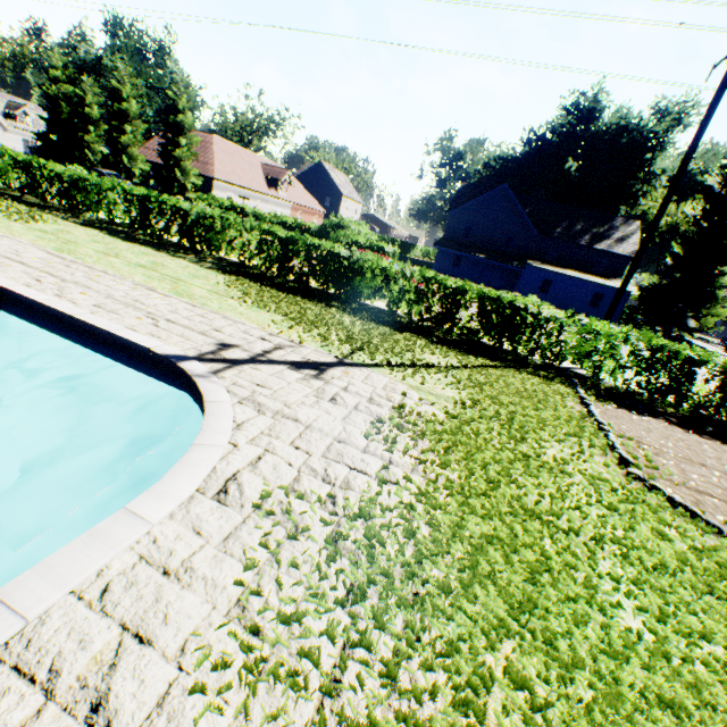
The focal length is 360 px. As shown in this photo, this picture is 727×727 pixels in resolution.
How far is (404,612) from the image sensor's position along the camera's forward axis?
268 cm

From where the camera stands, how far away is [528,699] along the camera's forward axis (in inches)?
92.0

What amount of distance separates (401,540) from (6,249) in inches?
437

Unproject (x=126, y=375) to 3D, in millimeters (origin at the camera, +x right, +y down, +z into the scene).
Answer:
(-3904, 197, 5992)

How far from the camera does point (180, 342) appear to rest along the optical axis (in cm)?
617

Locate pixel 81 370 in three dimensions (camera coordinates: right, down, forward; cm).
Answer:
(-492, 13, 634)

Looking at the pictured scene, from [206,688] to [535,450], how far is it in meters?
5.11

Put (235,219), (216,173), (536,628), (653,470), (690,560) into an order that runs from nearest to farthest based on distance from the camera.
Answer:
1. (536,628)
2. (690,560)
3. (653,470)
4. (235,219)
5. (216,173)

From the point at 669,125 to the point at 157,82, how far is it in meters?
59.5

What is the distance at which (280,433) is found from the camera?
14.6 ft

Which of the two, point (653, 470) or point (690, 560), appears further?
point (653, 470)

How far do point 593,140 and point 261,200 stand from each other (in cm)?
4514

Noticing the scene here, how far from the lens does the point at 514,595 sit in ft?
9.87

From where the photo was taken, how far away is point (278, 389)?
5512mm

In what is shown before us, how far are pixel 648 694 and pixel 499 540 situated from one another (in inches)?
54.6

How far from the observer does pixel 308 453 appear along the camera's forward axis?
4.21m

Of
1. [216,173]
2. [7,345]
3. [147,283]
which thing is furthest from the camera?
[216,173]

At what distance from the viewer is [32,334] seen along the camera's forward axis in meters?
6.53

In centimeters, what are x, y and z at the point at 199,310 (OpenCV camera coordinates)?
(-361, -116, 798)

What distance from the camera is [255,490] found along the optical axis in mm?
3471

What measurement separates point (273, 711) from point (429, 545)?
1.75 meters

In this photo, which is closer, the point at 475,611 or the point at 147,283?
the point at 475,611

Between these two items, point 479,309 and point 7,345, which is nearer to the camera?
point 7,345
